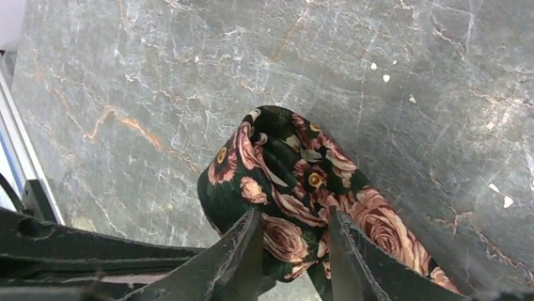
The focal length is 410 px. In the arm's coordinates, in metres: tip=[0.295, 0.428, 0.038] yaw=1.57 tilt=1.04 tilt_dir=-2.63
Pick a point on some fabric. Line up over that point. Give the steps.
Fabric: pixel (282, 171)
Spot straight below the gripper: (294, 219)
Gap right in the image ≈ -0.002 m
Gap up in the image ≈ 0.017 m
Image right, in the arm's axes = (cos(yaw), sin(yaw)) = (cos(1.57), sin(1.57)) = (0.001, 1.000)
Image up, in the arm's axes = (-sin(yaw), cos(yaw)) = (-1.000, 0.001)
Move = gap right × image right + gap up × image up = -0.002 × (0.001, 1.000) + 0.017 × (-1.000, 0.001) = (-0.017, -0.002) m
New position = tip + move = (0.295, 0.428) + (-0.017, -0.002) = (0.278, 0.426) m
Distance to move = √((-0.017)² + (-0.002)²) = 0.017 m
Lined up before the move (within 0.02 m)? 0.017 < 0.02, so yes
